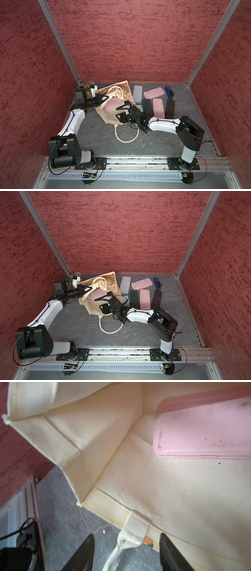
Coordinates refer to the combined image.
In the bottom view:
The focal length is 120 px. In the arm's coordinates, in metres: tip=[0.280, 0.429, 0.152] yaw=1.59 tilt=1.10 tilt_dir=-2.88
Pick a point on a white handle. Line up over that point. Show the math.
White handle: at (136, 526)
Where the gripper would land: (158, 550)
Gap right in the picture ~ -0.023 m
Gap up in the picture ~ 0.029 m
Picture right, in the arm's axes = (cos(yaw), sin(yaw)) = (cos(1.59), sin(1.59)) = (-0.019, 1.000)
Picture up, in the arm's axes = (-sin(yaw), cos(yaw)) = (-1.000, -0.019)
Move = gap right * picture right + gap up * picture up = -0.023 * (-0.019, 1.000) + 0.029 * (-1.000, -0.019) = (-0.029, -0.024) m
Target = tip + move = (0.280, 0.429) + (-0.029, -0.024) = (0.251, 0.405) m
Distance to move = sqrt((-0.029)**2 + (-0.024)**2) = 0.038 m
Lined up already (within 0.02 m)? 0.038 >= 0.02, so no
